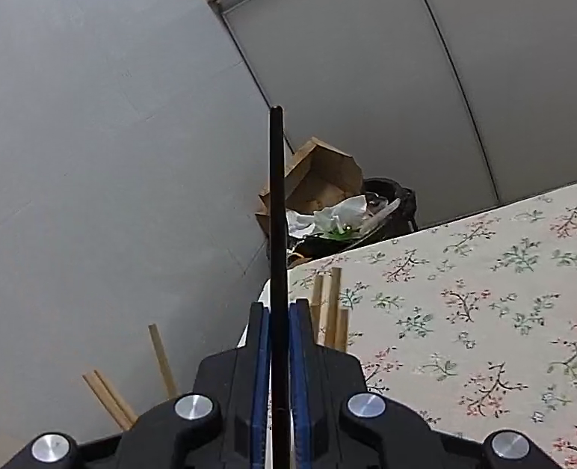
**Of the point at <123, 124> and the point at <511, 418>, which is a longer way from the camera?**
point at <123, 124>

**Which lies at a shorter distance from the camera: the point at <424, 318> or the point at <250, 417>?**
point at <250, 417>

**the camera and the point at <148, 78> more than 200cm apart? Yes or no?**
No.

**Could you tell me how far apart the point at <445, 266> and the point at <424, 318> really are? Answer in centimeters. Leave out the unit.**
7.7

